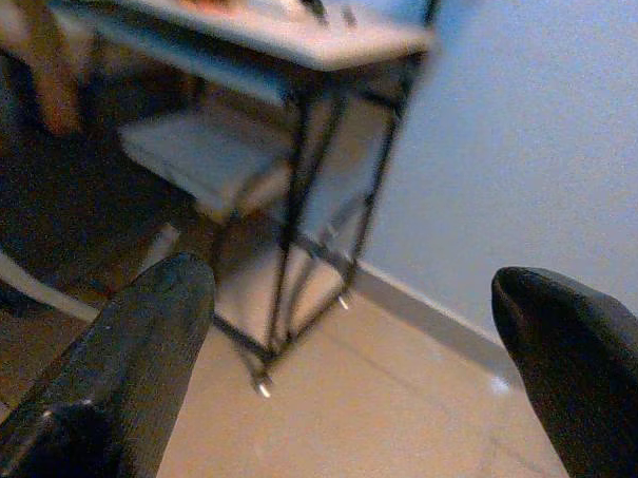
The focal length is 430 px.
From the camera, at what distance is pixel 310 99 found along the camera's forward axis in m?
0.55

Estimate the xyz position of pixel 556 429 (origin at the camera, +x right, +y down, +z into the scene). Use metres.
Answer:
(0.043, 0.035, 0.078)

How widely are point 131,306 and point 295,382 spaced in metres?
0.91

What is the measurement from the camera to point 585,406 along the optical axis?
0.07 m

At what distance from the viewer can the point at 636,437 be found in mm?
60

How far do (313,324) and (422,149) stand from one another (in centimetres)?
48.1

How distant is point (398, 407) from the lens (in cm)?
91.5

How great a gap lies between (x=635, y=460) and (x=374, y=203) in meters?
0.95

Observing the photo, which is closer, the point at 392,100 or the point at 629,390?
the point at 629,390

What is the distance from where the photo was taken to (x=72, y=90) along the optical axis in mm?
943

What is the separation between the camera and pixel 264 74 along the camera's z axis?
54.1 cm

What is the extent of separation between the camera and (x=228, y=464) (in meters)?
0.79

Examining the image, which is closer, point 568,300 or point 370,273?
point 568,300

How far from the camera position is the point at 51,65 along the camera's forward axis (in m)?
0.89

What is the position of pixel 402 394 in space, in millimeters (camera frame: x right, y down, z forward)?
(184, 341, 942)

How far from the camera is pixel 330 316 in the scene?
109.4 cm

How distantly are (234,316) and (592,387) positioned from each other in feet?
3.17

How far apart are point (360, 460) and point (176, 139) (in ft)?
2.56

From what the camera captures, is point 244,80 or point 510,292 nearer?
point 510,292

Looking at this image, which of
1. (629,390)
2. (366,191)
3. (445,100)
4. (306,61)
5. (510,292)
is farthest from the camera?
(366,191)

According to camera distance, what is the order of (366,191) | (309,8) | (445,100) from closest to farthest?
(309,8) → (445,100) → (366,191)

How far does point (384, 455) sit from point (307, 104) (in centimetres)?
67.5

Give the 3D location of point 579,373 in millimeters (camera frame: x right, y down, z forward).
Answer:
(43, 22, 71)
